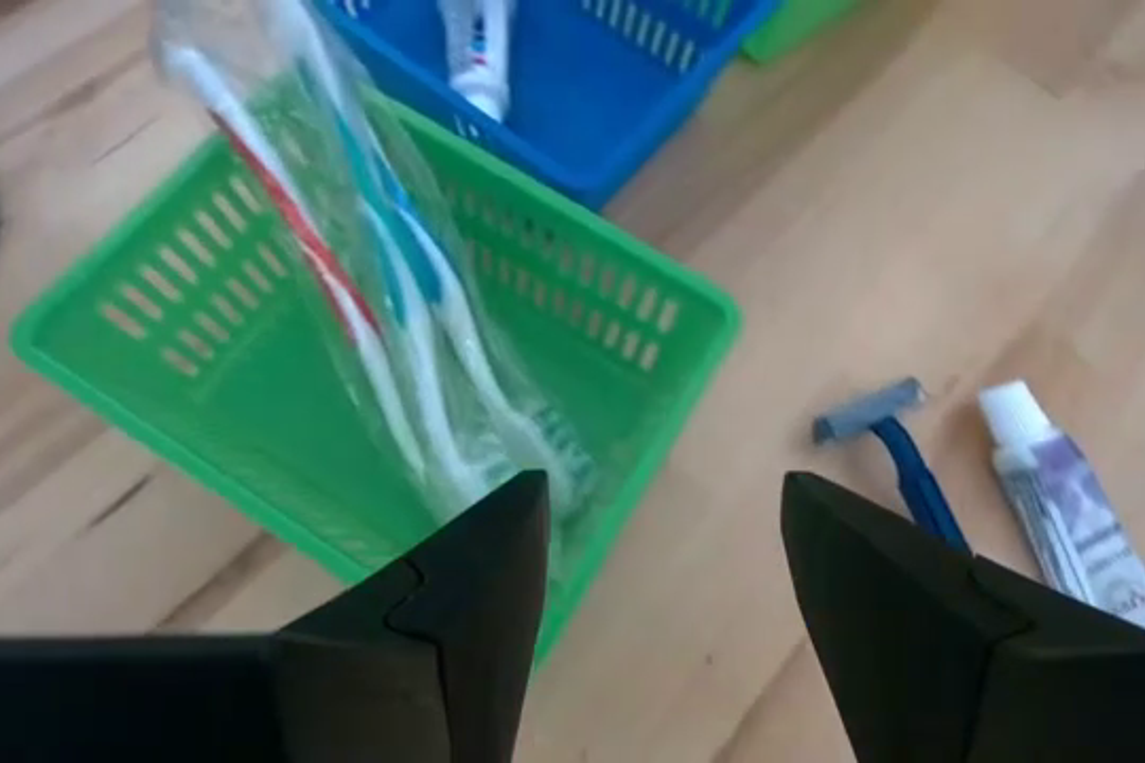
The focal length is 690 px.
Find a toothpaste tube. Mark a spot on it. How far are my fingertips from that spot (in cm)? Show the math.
Where the fingertips would meet: at (671, 508), depth ~ 11.0 cm
Toothpaste tube: at (1059, 499), depth ~ 21.8 cm
Forward = object depth - fingertip depth = 21.8 - 11.0 = 10.8 cm
Right of the fingertips ~ 13.5 cm
Down from the fingertips ~ 1.7 cm
Distance = sqrt(forward**2 + right**2 + down**2) = sqrt(10.8**2 + 13.5**2 + 1.7**2) = 17.4 cm
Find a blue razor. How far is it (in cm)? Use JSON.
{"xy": [889, 433], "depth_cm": 22.1}
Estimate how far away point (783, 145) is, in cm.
27.6
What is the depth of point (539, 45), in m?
0.277
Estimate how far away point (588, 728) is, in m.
0.200
